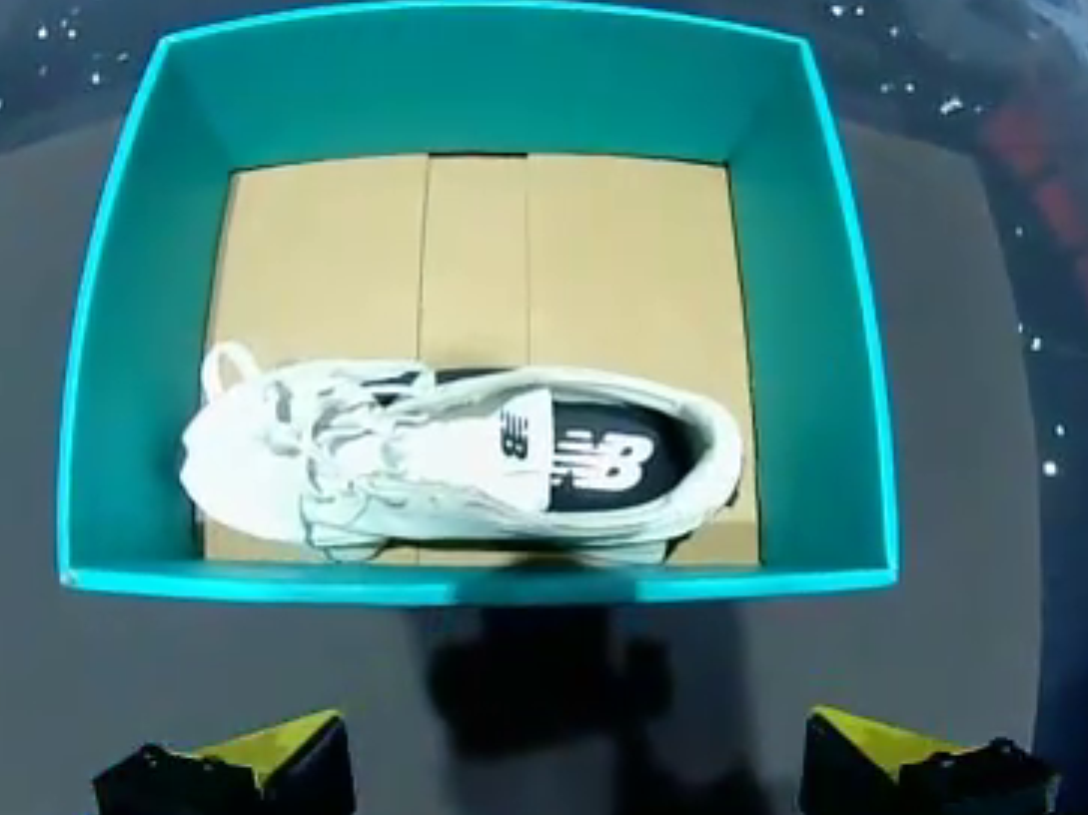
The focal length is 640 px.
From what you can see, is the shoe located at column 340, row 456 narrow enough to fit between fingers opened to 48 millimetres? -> No
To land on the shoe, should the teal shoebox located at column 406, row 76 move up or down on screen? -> down
